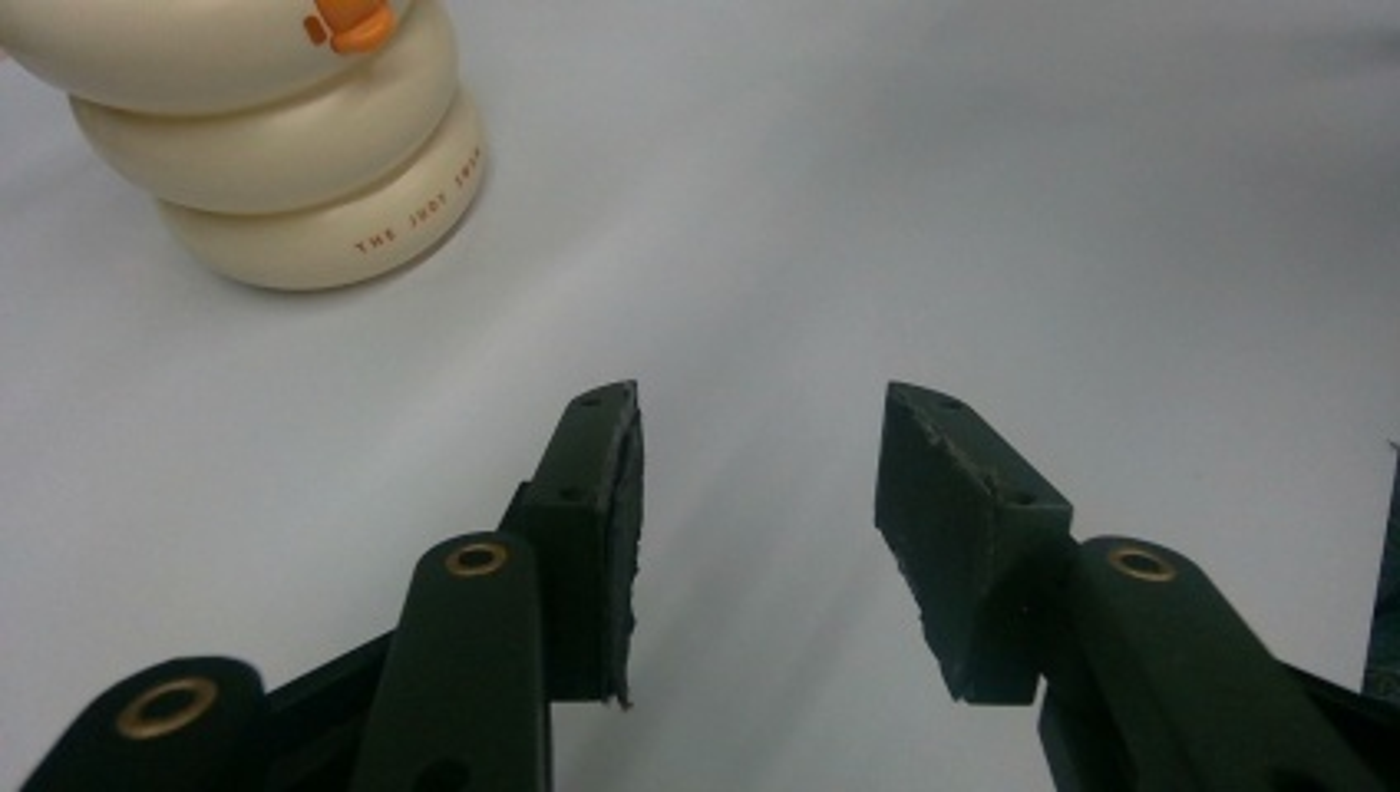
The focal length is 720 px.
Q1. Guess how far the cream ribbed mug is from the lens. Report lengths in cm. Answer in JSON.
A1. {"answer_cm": 18.1}

